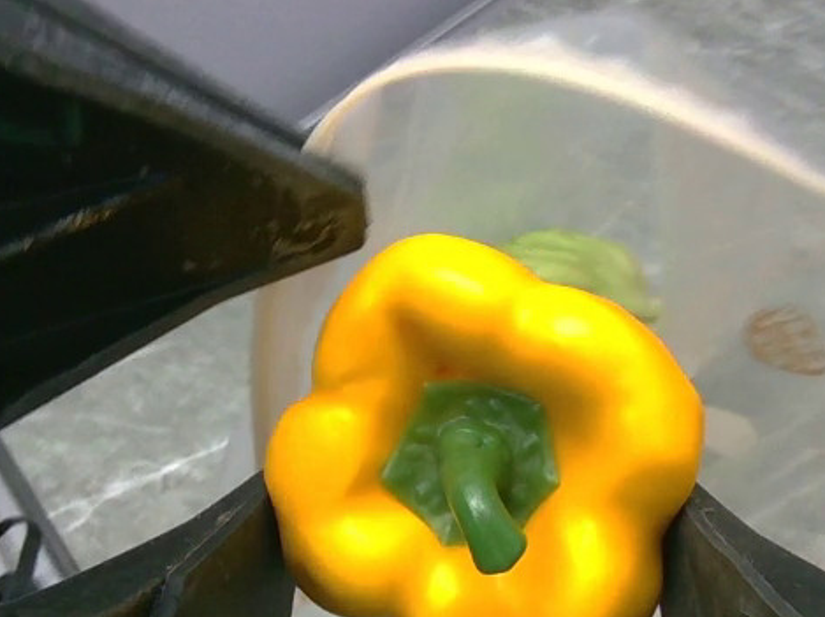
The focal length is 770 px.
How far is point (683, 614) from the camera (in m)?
0.12
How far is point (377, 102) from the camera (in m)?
0.12
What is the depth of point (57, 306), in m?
0.11
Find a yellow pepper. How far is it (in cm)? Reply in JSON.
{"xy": [484, 450], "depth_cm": 11.9}
